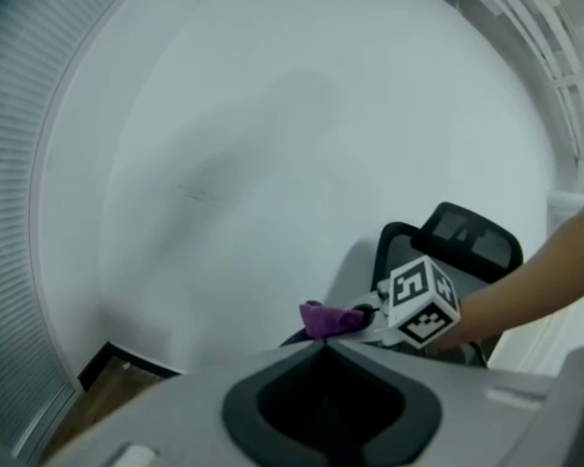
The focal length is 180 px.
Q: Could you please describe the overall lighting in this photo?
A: Dim, with soft shadows
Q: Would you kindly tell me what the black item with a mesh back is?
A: An office chair
Q: Please report the distance between the lens and the spot at pixel column 331, row 319. [meters]
A: 0.266 meters
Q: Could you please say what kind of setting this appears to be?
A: Indoors, beside a plain pale wall
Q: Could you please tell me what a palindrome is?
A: A palindrome is a word or phrase that reads the same forwards and backwards.
